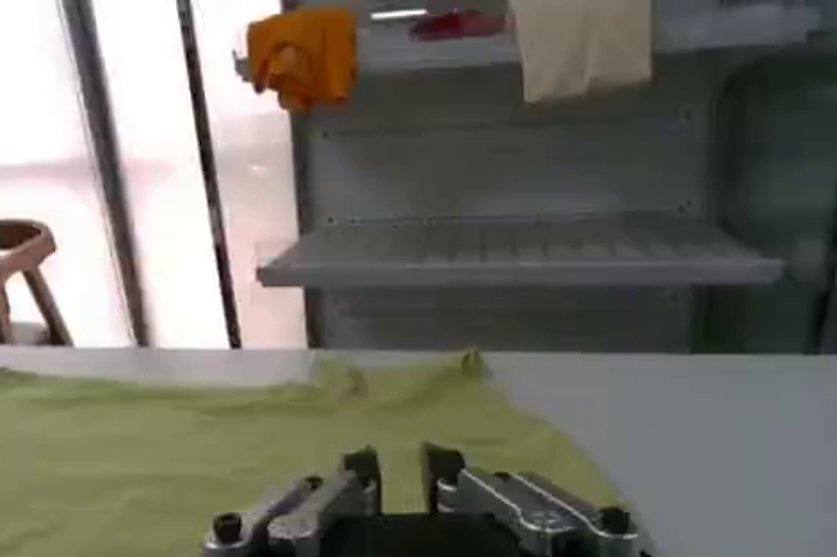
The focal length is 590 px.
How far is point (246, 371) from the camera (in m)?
0.51
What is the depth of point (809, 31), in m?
0.85
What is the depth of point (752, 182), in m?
1.16
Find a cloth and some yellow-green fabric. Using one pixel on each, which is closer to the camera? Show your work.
Cloth: pixel (303, 41), depth ≈ 94.7 cm
Yellow-green fabric: pixel (11, 524), depth ≈ 33.1 cm
Comparison: 33.1 < 94.7
Answer: yellow-green fabric
